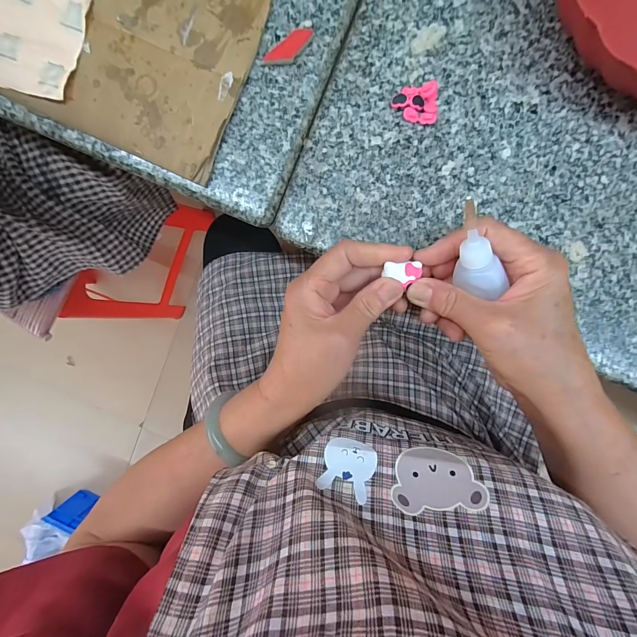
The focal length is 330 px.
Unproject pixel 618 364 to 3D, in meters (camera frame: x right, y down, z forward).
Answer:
(0.234, 0.036, 0.253)

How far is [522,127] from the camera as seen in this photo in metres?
0.239

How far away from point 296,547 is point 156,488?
0.155 metres

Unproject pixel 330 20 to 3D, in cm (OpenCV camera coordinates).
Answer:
(0.9, -21.7, 23.7)

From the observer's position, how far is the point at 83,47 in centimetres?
24.5

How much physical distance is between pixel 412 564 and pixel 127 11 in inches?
15.74

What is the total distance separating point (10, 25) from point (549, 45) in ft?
1.316

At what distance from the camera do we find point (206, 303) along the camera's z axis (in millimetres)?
453

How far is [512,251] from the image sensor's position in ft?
0.612

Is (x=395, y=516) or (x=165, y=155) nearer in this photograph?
(x=395, y=516)

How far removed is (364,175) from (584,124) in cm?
16.0

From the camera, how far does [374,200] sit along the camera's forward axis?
0.253m

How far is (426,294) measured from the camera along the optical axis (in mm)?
211

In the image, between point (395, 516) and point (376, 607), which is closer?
point (376, 607)

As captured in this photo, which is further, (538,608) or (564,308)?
(564,308)

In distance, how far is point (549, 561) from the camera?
15.8cm

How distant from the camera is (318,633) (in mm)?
122

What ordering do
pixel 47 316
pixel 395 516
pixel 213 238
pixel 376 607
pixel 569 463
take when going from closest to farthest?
pixel 376 607 < pixel 395 516 < pixel 569 463 < pixel 213 238 < pixel 47 316

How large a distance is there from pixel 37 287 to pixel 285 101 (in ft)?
1.592

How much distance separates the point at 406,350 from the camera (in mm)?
402

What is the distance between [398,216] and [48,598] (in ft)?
1.042

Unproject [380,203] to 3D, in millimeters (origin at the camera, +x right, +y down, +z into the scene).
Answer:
(48, -89, 253)

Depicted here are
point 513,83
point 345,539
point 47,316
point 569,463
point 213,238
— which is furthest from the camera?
point 47,316
